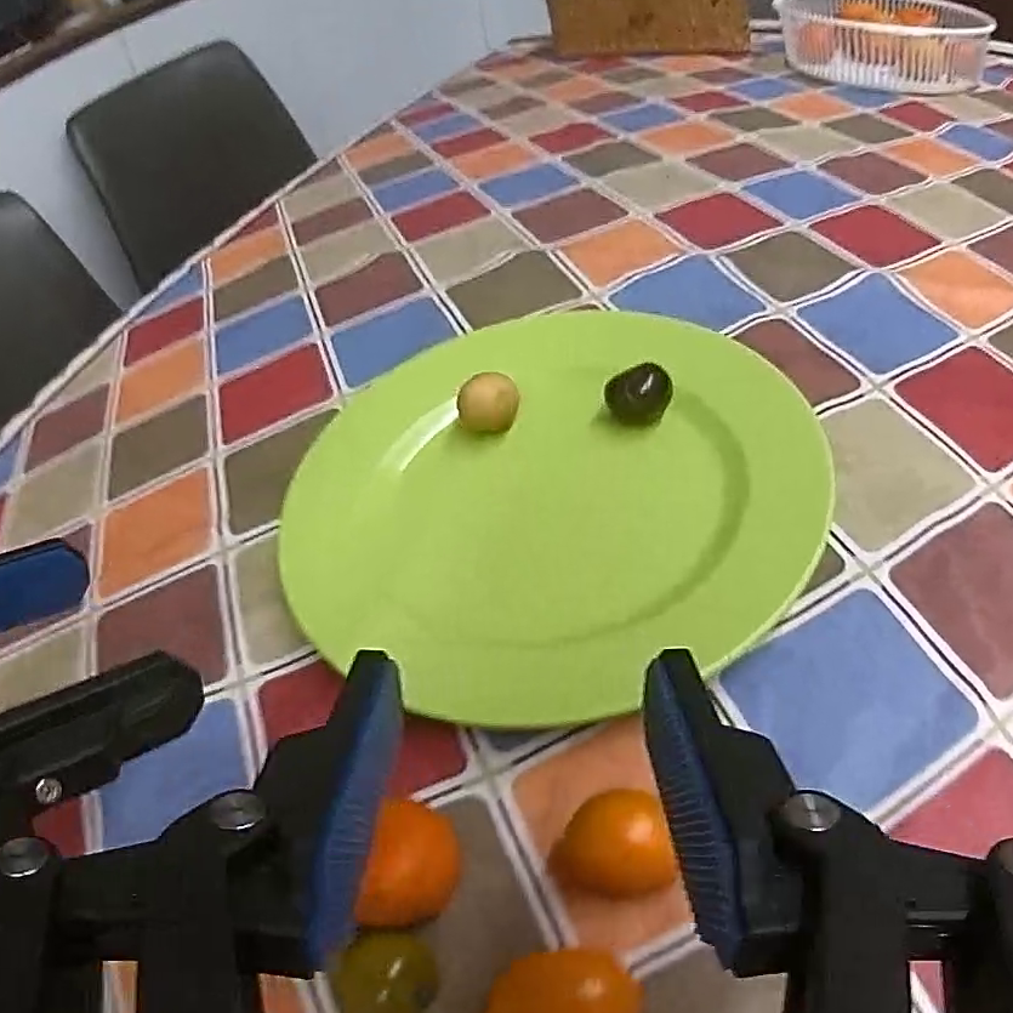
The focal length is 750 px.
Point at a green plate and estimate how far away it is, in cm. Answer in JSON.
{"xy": [527, 565], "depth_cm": 28.0}
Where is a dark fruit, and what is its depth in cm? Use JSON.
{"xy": [642, 391], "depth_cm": 30.9}
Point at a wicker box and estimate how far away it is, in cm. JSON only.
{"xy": [629, 12], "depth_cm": 80.2}
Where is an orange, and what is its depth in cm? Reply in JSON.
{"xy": [413, 872], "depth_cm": 17.7}
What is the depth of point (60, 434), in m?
0.44
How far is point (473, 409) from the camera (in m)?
0.33
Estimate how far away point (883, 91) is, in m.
0.63
